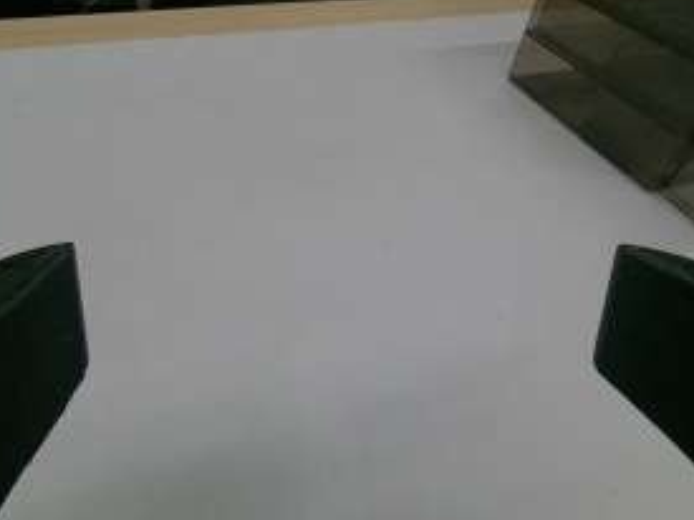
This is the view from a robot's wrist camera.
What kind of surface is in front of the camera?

It's a plain, light grey or white flat surface with a wooden strip along the far edge.

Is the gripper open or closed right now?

The gripper is open.

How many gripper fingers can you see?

Two fingers.

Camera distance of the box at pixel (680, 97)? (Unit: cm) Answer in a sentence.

The depth of the box at pixel (680, 97) is 29.9 cm.

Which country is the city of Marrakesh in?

Marrakesh is in Morocco.

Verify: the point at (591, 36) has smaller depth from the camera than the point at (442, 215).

Nope

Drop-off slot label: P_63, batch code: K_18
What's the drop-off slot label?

The drop-off slot label is P_63.

